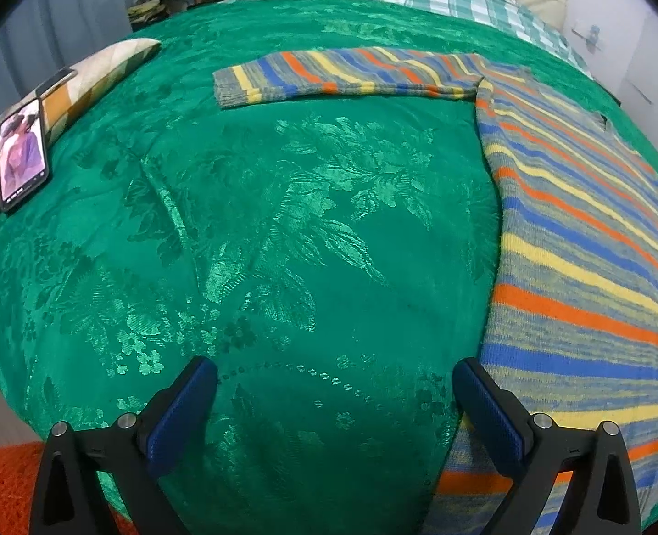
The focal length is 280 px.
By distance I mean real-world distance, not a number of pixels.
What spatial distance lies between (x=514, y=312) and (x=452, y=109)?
177mm

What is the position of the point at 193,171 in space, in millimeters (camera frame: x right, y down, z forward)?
(-80, -57, 148)

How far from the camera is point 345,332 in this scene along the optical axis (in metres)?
0.106

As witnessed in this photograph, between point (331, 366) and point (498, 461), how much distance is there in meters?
0.068

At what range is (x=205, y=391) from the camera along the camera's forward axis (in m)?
0.087

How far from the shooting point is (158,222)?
13.0cm

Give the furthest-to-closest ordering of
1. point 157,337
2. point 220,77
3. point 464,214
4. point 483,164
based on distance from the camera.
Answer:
1. point 220,77
2. point 483,164
3. point 464,214
4. point 157,337

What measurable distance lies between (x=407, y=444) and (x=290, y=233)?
101 millimetres

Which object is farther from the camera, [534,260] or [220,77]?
[220,77]

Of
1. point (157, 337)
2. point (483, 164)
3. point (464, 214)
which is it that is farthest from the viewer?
point (483, 164)

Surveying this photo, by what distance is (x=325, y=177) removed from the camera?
146 millimetres

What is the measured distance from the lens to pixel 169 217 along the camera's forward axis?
13.2cm

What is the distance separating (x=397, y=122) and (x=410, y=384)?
0.166m

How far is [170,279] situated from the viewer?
11.4 centimetres

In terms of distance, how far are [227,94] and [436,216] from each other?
0.183 metres

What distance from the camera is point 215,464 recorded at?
0.258 feet

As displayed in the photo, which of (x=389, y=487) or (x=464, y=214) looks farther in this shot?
(x=464, y=214)

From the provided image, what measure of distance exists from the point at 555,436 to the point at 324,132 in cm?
18.8

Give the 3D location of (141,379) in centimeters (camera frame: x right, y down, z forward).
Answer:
(-7.7, 4.4, 9.1)

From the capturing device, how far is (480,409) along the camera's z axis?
0.077 metres

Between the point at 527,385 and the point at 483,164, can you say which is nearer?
the point at 527,385

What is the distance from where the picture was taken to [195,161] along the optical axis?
15.1cm

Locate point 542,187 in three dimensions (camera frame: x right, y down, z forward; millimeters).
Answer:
(145, -57, 149)
